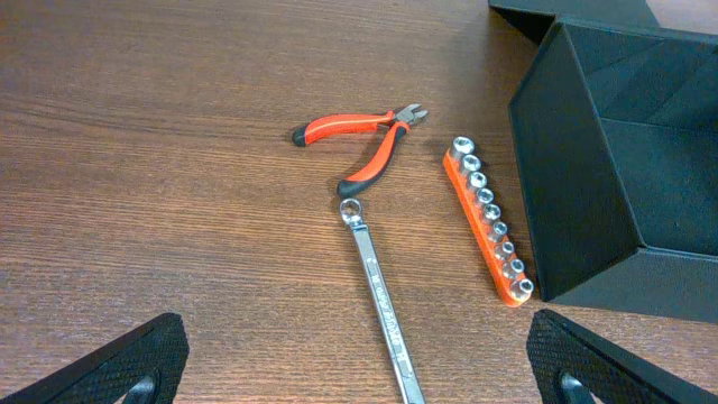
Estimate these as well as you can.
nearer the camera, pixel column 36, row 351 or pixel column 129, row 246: pixel column 36, row 351
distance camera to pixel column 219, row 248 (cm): 23
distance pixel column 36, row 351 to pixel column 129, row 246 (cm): 7
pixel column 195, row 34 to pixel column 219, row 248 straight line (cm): 23
